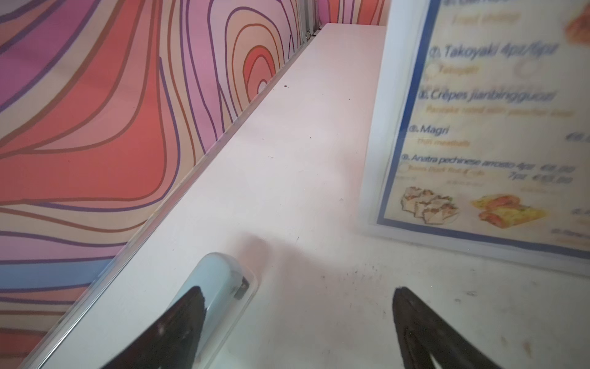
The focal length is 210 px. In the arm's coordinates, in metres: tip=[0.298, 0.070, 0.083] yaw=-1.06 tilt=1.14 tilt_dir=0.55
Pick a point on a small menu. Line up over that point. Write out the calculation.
Small menu: pixel (488, 177)
Going straight down, the gripper lands at: (306, 319)
Gap right in the picture: about 0.109 m
Gap up in the picture: about 0.053 m
Picture right, in the arm's axes = (cos(yaw), sin(yaw)) = (cos(-1.06), sin(-1.06)) = (0.489, -0.872)
Picture up, in the arm's axes = (-sin(yaw), cos(yaw)) = (0.872, 0.489)
Move = gap right * picture right + gap up * picture up = 0.109 * (0.489, -0.872) + 0.053 * (0.872, 0.489) = (0.100, -0.069) m
Goal = tip + move = (0.298, 0.070) + (0.100, -0.069) = (0.398, 0.001) m
Distance to move = sqrt(0.100^2 + (-0.069)^2) = 0.121 m
Lined up before the move (within 0.02 m)? 0.121 >= 0.02, so no
